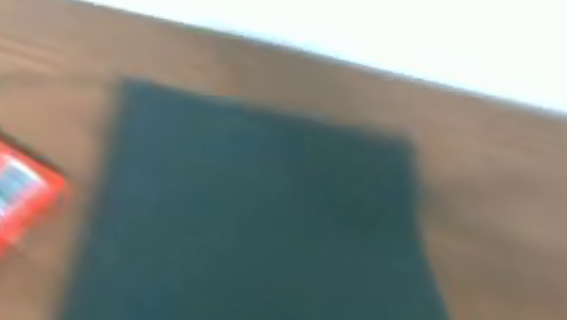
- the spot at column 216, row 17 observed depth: 44.1 cm
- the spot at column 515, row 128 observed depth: 46.4 cm
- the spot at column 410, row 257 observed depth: 36.6 cm
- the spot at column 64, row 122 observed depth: 35.5 cm
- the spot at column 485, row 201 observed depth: 42.1 cm
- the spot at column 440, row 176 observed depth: 42.1 cm
